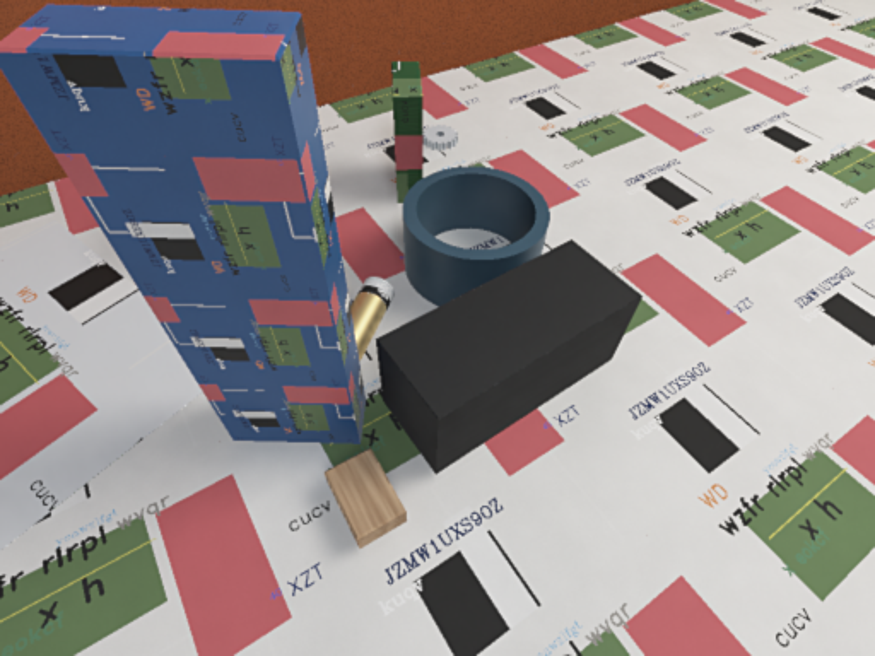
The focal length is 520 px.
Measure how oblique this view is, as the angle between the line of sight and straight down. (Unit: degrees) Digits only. 39
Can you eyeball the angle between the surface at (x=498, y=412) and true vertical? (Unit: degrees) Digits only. 0
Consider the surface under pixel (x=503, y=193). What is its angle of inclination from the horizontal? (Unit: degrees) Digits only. 90
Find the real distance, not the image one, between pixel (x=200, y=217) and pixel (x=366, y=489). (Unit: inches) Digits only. 5.7
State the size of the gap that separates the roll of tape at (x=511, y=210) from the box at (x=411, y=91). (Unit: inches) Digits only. 1.1
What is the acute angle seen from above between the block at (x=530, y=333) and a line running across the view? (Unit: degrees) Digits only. 35
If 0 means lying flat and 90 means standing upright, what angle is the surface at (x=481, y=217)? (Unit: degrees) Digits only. 90
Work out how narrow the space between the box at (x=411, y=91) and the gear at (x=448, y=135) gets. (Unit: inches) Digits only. 1.1
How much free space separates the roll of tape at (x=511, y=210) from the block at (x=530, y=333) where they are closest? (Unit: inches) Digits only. 0.6
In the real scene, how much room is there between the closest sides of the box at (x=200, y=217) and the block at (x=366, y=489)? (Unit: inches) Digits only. 0.4
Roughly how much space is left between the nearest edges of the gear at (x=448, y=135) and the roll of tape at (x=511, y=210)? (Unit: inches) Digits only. 3.8
